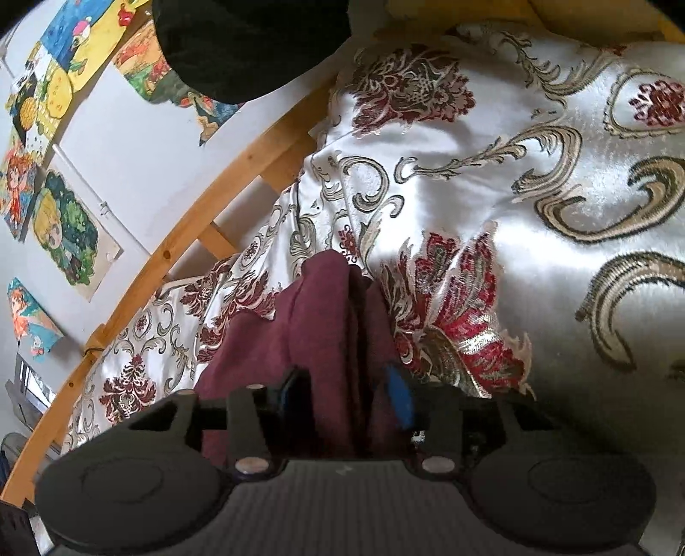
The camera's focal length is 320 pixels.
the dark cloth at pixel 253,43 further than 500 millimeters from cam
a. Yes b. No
b. No
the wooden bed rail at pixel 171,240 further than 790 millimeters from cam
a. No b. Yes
a. No
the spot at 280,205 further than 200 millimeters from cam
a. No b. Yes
b. Yes
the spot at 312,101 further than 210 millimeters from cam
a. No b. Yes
b. Yes
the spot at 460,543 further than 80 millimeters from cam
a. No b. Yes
a. No
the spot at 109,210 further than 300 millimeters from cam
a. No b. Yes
b. Yes
